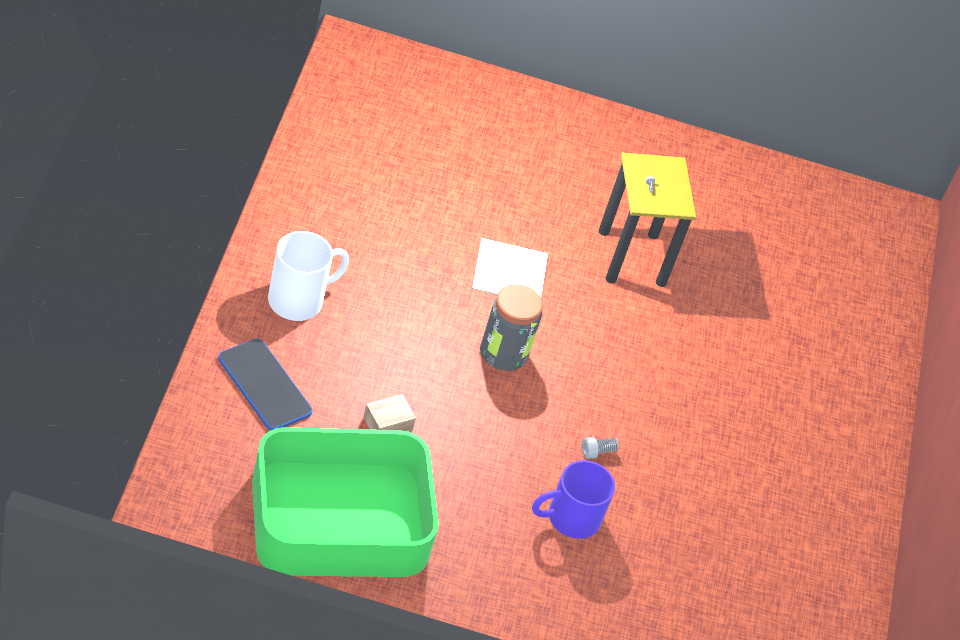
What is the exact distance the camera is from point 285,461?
10.229ft

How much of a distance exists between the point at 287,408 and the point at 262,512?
0.241 meters

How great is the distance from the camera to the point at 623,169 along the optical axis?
11.129 feet

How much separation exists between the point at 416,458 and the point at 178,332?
137.4cm

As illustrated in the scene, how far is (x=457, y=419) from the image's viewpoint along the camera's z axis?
10.600ft

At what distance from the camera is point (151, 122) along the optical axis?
15.534 feet

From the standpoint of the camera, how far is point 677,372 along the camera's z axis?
11.051ft

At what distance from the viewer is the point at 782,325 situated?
3.471 m

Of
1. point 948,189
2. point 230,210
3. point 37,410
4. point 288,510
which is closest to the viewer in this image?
point 288,510

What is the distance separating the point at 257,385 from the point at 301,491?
18.6 cm

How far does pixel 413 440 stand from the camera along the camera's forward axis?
3.103 metres

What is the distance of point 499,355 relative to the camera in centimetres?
327.5

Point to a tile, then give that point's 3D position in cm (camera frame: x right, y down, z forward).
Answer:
[508,267], at (4.3, -8.0, 343.5)

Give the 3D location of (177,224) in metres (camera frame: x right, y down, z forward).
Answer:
(-0.613, -0.193, 4.567)

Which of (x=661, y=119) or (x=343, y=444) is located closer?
(x=343, y=444)

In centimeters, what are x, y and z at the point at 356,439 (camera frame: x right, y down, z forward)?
(-17.0, 16.4, 309.6)

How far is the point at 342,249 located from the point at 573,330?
14.77 inches

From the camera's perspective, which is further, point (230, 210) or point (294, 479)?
point (230, 210)

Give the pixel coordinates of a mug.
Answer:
[302, 275]
